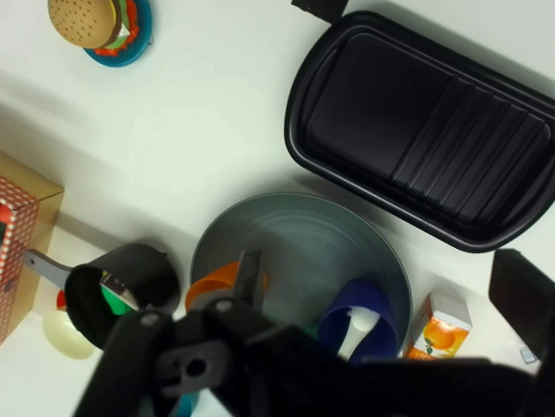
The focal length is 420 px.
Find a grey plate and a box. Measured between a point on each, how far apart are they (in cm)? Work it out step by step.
Grey plate: pixel (323, 247), depth ≈ 47.6 cm
Box: pixel (441, 326), depth ≈ 42.6 cm
Difference across the image ≈ 13.8 cm
Depth difference = 47.6 − 42.6 = 5.0 cm
Straight-line distance = √(difference across the image² + depth difference²) = √(13.8² + 5.0²) = 14.7 cm
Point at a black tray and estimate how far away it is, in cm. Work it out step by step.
Pixel: (433, 136)
Edge pixels: (299, 70), (554, 198)
Size in the image = √((554 − 299)² + (198 − 70)²) = 285 px
True size ≈ 25.9 cm
Depth = focal length × true size ÷ size in the image = 420 × 25.9 ÷ 285 = 38.2 cm
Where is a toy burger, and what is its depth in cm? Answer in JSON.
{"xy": [104, 26], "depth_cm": 42.2}
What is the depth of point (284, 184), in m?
0.47
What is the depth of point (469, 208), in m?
0.42
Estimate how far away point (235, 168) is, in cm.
47.9
